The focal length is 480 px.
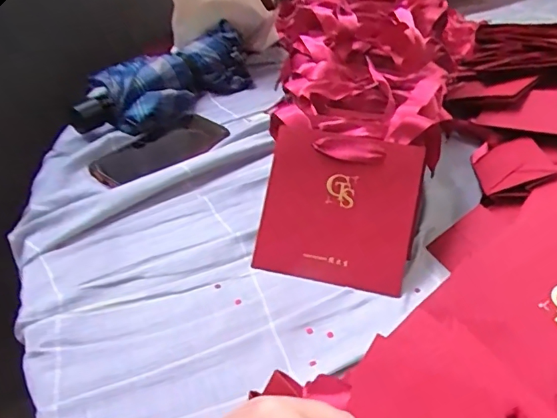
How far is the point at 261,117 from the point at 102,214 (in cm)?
26.5

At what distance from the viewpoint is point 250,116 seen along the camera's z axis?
0.66m

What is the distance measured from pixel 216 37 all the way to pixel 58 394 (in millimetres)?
516

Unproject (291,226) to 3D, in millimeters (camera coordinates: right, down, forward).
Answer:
(12, 17, 459)

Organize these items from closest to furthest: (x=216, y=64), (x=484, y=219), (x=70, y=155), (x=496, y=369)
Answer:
(x=496, y=369) < (x=484, y=219) < (x=70, y=155) < (x=216, y=64)

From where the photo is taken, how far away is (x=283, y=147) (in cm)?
46.6

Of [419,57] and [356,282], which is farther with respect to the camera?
[419,57]

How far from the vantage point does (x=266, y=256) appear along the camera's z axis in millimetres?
456

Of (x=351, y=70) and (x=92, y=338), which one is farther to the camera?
(x=351, y=70)

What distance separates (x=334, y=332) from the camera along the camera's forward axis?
406 millimetres

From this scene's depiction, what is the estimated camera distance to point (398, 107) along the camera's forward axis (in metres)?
0.47

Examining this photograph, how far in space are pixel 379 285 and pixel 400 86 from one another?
21.2 centimetres

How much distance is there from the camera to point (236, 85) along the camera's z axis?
0.71 meters

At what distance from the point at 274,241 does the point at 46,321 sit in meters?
0.21

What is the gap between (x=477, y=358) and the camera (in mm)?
328

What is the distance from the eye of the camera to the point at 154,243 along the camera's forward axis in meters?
0.47

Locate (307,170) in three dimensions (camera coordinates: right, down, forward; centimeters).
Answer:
(2.8, -3.8, 46.2)

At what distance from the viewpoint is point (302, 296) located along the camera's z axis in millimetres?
433

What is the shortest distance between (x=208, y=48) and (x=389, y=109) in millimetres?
326

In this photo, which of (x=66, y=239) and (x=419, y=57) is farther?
(x=419, y=57)

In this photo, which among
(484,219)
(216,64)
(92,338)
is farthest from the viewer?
(216,64)

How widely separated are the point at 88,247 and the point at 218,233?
0.13 m

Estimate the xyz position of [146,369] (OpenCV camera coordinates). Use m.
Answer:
(-0.102, 0.124, 0.370)
